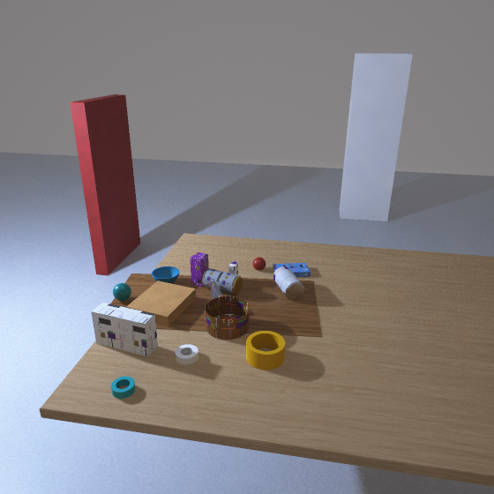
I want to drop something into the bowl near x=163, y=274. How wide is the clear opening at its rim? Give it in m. Approximately 0.09 meters.
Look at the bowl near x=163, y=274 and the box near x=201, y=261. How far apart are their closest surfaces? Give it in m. Approximately 0.04 meters.
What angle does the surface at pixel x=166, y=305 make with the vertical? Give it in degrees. Approximately 90°.
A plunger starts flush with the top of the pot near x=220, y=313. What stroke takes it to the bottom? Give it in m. Approximately 0.06 meters.
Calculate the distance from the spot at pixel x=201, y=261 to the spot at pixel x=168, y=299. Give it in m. Approximately 0.18 meters.
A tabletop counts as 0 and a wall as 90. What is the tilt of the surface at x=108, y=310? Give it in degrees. Approximately 1°.
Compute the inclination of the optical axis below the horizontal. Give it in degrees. Approximately 24°.
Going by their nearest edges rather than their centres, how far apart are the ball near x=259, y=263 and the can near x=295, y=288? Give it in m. Approximately 0.10 meters.
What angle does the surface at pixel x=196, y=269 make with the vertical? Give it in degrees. Approximately 0°.
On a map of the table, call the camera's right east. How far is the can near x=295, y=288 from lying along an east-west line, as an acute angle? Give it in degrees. Approximately 73°.
